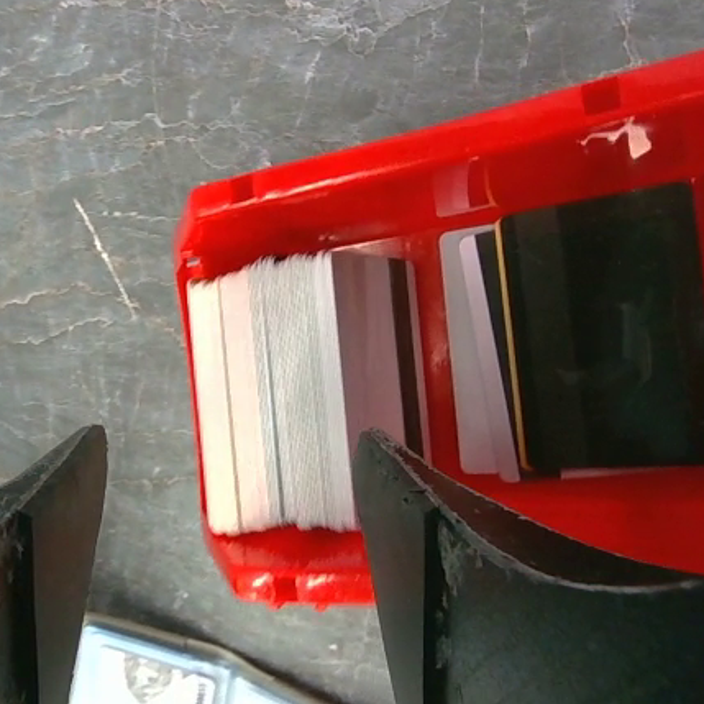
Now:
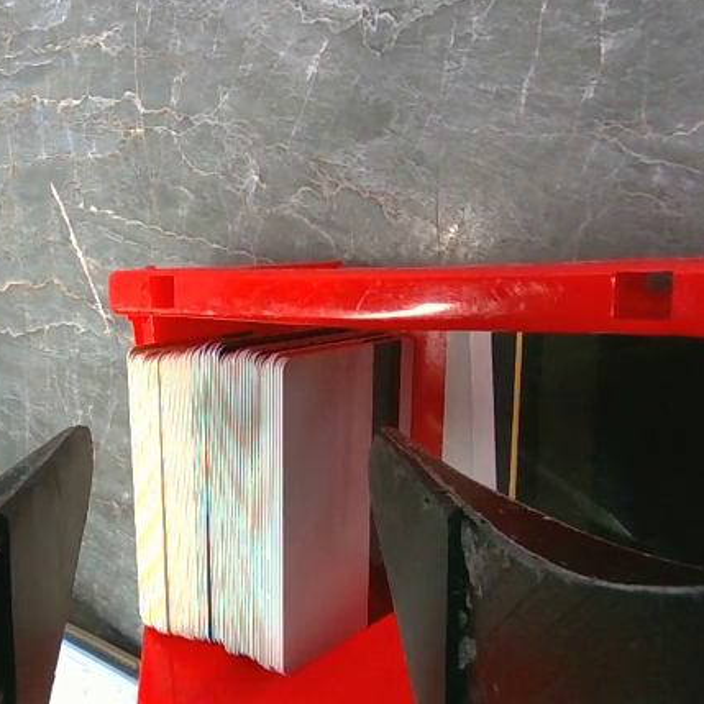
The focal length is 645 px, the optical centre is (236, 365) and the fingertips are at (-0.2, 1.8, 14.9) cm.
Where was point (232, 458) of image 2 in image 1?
[291, 345]
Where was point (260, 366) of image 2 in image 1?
[310, 262]
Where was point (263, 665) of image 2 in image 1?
[335, 528]
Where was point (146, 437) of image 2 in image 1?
[210, 349]
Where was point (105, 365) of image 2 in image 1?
[133, 349]
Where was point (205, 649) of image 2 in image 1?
[278, 532]
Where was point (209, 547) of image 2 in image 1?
[275, 425]
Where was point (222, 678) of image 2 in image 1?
[298, 548]
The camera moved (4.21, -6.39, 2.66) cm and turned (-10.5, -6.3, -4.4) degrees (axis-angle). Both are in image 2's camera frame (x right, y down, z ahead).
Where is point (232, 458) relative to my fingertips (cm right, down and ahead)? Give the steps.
Same point in image 1: (291, 345)
Lens distortion: small
Corrected for the turn = (291, 345) rotated by (10.5, 6.3, 4.4) degrees = (372, 231)
Parallax in y = 231 - 458 = -227 px
Pixels from centre = 231 - 365 = -134 px
Depth = (focal length × move down - pixels from centre × move ahead) / parallax = (645 × (-6.39) - (-134) × 2.66) / (-227) = (-4121.55 - (-356.44)) / (-227) = -3765.11 / (-227) = 16.6 cm
Right of the camera = (x - centre x) × depth / focal length = (232 - 236) × 16.6 / 645 = -0.1 cm
Down from the camera = (y - centre y) × depth / focal length = (458 - 365) × 16.6 / 645 = 2.4 cm
From the fingertips = (right, down, depth) - fingertips = (-0.1, 2.4, 16.6) - (-0.2, 1.8, 14.9) = (0.1, 0.6, 1.7) cm
Is that point where the fingertips would close? maybe
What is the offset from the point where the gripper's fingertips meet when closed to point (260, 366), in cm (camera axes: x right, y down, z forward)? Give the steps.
Same point in image 1: (310, 262)
Lens distortion: small
Corrected for the turn = (310, 262) rotated by (10.5, 6.3, 4.4) degrees = (402, 142)
Parallax in y = 142 - 366 = -224 px
Pixels from centre = 142 - 365 = -223 px
Depth = (focal length × move down - pixels from centre × move ahead) / parallax = (645 × (-6.39) - (-223) × 2.66) / (-224) = (-4121.55 - (-593.18)) / (-224) = -3528.37 / (-224) = 15.8 cm
Right of the camera = (x - centre x) × depth / focal length = (260 - 236) × 15.8 / 645 = 0.6 cm
Down from the camera = (y - centre y) × depth / focal length = (366 - 365) × 15.8 / 645 = 0.0 cm
From the fingertips = (right, down, depth) - fingertips = (0.6, 0.0, 15.8) - (-0.2, 1.8, 14.9) = (0.8, -1.8, 0.9) cm
Is that point where the fingertips would close? no
